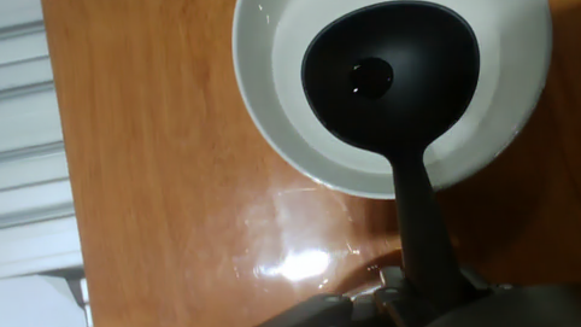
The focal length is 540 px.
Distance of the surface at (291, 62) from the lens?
0.367 m.
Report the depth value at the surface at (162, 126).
0.402 m.
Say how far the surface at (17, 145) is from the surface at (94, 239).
0.090 m.
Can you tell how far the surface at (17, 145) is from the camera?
0.416 m.
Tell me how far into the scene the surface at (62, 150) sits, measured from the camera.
0.411 m.
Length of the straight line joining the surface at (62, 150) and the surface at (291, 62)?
0.181 m.
